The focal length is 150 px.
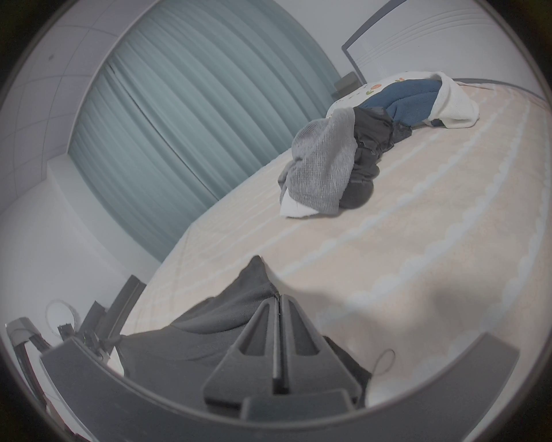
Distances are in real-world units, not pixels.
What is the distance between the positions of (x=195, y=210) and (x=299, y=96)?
161.9 centimetres

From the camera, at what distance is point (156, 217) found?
1.657m

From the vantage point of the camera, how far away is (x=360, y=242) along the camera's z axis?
152 millimetres

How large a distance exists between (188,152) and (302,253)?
1.619 m

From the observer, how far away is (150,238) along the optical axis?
1811 millimetres

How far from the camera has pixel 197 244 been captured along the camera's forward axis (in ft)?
2.021

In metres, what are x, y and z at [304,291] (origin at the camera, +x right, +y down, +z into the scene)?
(0.031, 0.076, 0.152)

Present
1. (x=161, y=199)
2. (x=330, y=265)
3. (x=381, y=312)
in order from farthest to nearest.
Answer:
(x=161, y=199), (x=330, y=265), (x=381, y=312)

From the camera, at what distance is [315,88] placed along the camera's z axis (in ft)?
3.582

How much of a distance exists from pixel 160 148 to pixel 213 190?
763mm

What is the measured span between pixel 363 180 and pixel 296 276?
158 millimetres

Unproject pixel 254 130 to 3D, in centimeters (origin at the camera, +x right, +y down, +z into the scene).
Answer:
(-19.2, -83.4, 124.8)

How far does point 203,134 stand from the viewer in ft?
4.045

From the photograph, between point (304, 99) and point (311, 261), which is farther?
point (304, 99)

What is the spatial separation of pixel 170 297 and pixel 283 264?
0.420 m

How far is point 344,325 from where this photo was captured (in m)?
0.102

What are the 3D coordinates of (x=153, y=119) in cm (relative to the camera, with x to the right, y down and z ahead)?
(-126.9, -104.9, 107.6)

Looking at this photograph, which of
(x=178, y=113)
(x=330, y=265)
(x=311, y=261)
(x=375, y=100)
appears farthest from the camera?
(x=178, y=113)

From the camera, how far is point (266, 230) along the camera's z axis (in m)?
0.310

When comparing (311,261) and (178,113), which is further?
(178,113)

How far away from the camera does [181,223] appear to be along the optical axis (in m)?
1.719

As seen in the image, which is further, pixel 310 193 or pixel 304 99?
pixel 304 99

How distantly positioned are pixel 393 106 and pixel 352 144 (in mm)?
157
